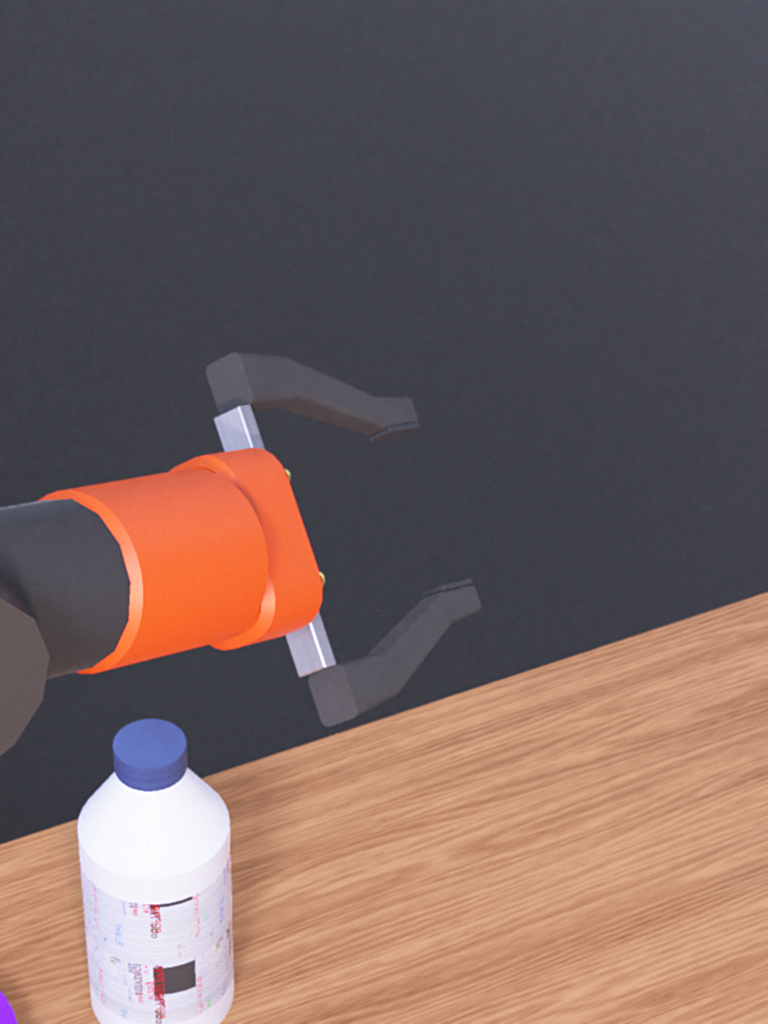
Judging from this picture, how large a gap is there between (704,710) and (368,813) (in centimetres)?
18.8

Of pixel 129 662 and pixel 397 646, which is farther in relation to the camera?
pixel 397 646

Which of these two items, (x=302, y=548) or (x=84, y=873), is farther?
(x=84, y=873)

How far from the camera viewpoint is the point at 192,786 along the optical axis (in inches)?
40.98

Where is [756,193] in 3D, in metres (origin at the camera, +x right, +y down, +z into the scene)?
(0.439, -0.376, 2.953)

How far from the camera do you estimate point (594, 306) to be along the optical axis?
2.752 metres

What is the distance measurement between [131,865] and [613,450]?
1560mm

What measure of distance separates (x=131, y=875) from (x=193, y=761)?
1.139 m

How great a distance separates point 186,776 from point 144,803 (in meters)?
0.022

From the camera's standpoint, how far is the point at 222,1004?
110.2 centimetres

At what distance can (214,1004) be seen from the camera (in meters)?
1.095

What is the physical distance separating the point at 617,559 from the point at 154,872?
1409 millimetres

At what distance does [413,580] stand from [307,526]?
13.0 centimetres

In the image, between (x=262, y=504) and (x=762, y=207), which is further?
(x=762, y=207)

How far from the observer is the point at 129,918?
1.047 metres

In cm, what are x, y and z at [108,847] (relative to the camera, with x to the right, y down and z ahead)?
(-11.4, 13.9, 103.5)

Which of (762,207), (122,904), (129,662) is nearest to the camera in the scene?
(129,662)

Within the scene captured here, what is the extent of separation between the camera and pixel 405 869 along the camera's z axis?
3.882 feet

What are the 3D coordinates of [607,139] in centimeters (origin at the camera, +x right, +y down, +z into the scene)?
(27.2, -45.3, 304.9)

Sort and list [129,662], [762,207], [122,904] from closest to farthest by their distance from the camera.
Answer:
[129,662], [122,904], [762,207]

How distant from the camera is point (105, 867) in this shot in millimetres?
1035

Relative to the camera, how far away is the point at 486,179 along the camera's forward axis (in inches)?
116.81

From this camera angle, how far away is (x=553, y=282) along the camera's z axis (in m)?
2.790
